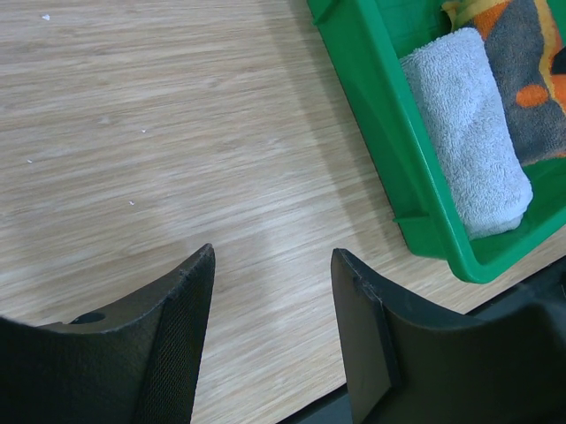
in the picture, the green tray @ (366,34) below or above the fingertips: Above.
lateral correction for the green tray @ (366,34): Right.
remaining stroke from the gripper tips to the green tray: 11.9 cm.
